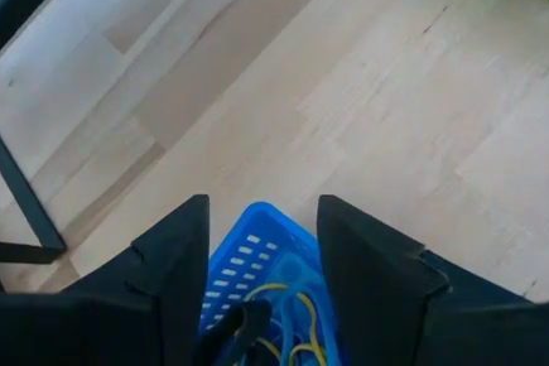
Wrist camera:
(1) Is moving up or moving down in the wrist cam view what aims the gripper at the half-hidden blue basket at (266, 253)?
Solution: down
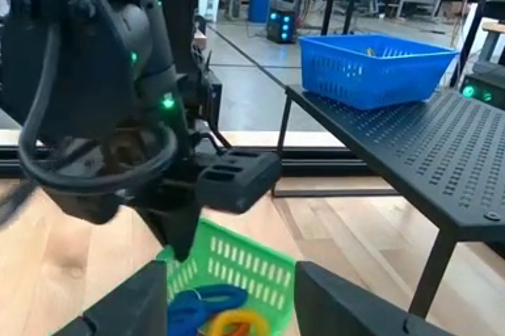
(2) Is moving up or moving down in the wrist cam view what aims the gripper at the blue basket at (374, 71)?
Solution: up
